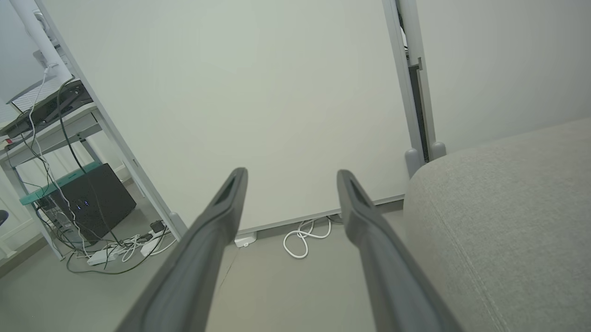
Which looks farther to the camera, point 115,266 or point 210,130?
point 115,266

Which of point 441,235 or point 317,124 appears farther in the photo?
point 317,124

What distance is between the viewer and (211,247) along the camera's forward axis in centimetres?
7.1

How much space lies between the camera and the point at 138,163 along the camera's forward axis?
0.875 m

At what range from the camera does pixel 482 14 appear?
0.537 m

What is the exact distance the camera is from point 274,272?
798 millimetres

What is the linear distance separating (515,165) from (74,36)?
117.2cm

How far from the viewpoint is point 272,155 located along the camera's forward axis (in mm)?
788

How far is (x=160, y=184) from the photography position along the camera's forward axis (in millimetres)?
910

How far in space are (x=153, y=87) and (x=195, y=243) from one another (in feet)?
2.749

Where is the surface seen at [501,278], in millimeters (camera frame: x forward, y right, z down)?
(219, 205, 113)

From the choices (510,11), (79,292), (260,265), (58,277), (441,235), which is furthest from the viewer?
(58,277)

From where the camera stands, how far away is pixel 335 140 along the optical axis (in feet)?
2.417

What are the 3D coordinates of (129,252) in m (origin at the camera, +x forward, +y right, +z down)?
(1.312, -0.982, 0.510)

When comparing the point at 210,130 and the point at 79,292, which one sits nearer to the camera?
the point at 210,130

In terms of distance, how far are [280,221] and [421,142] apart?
0.581m

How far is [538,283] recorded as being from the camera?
195 mm

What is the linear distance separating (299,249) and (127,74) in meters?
0.842

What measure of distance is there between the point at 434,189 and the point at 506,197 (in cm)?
10.4

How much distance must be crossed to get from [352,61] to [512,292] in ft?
1.944

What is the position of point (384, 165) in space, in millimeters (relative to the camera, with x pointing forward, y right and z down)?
(756, 293, -2)

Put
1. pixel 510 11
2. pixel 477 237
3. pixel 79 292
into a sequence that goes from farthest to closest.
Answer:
pixel 79 292 → pixel 510 11 → pixel 477 237

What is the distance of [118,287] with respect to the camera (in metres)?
1.040
